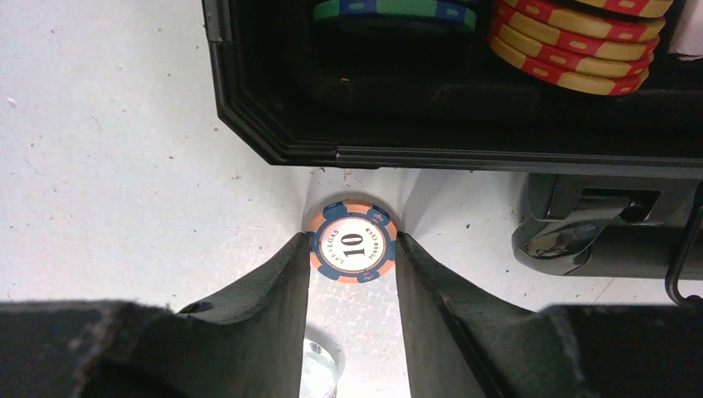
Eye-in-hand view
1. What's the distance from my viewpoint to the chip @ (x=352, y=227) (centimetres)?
14.7
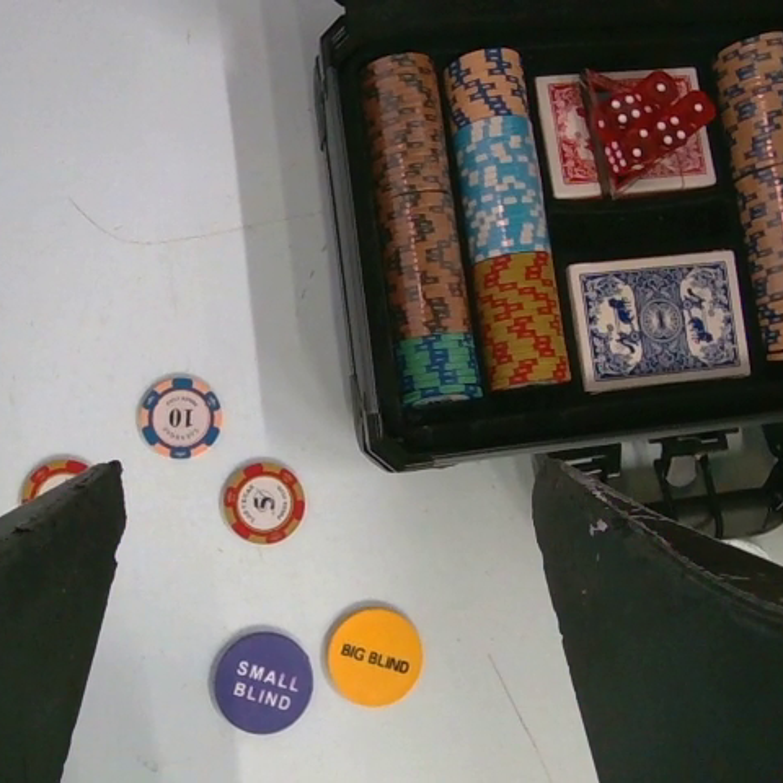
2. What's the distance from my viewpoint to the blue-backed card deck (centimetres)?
35.3
